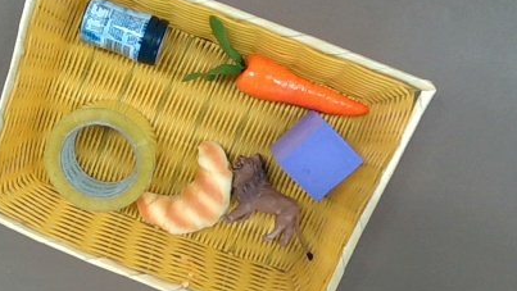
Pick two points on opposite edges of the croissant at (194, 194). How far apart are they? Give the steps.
Actual size: about 10.1 cm
Edge pixels: (159, 226), (228, 165)
Apparent size = sqrt((228 - 159)^2 + (226 - 165)^2) = 92 px
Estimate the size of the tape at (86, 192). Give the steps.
Actual size: about 11.3 cm
Edge pixels: (44, 156), (154, 156)
Apparent size = 154 - 44 = 110 px
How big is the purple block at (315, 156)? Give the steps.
Actual size: about 7.5 cm
Edge pixels: (288, 129), (340, 181)
Apparent size = sqrt((340 - 288)^2 + (181 - 129)^2) = 74 px
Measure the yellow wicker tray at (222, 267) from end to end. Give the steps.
Actual size: about 38.0 cm
Edge pixels: (7, 79), (370, 212)
Apparent size = sqrt((370 - 7)^2 + (212 - 79)^2) = 387 px
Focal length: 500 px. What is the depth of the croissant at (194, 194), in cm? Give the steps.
Depth = focal length * actual size / apparent size = 500 * 10.1 / 92 = 54.9 cm
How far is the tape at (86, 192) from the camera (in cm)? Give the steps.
Depth = focal length * actual size / apparent size = 500 * 11.3 / 110 = 51.4 cm
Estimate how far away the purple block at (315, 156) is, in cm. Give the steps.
Depth = focal length * actual size / apparent size = 500 * 7.5 / 74 = 50.7 cm
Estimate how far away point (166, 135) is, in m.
0.548
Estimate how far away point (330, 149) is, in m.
0.480
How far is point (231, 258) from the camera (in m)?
0.571
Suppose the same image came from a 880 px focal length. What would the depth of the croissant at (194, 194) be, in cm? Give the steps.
Depth = focal length * actual size / apparent size = 880 * 10.1 / 92 = 96.6 cm
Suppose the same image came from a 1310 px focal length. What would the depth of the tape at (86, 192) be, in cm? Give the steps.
Depth = focal length * actual size / apparent size = 1310 * 11.3 / 110 = 134.6 cm
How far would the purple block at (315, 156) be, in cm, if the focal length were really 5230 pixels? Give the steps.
Depth = focal length * actual size / apparent size = 5230 * 7.5 / 74 = 530.1 cm
